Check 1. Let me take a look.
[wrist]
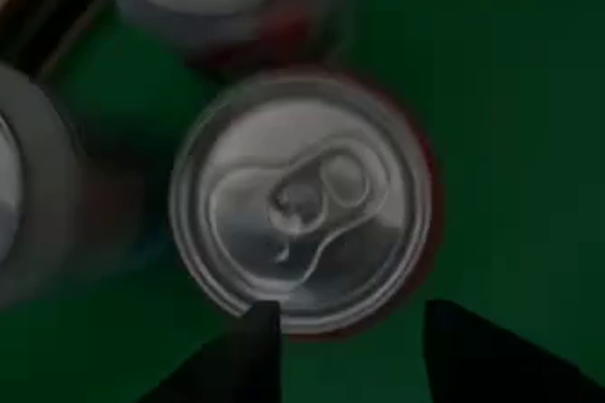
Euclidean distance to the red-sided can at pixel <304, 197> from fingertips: 28 mm
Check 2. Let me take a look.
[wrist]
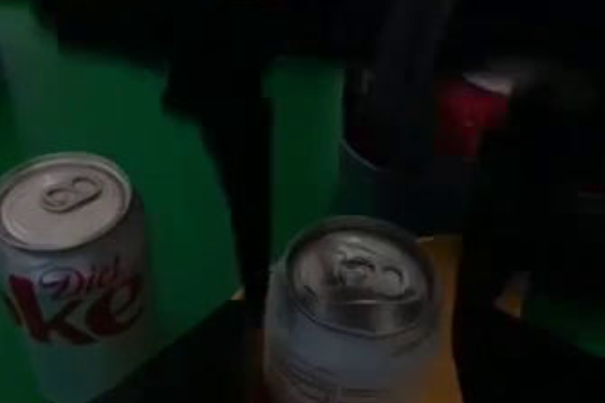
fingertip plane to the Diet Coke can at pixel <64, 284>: 97 mm
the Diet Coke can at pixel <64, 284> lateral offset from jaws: 94 mm left
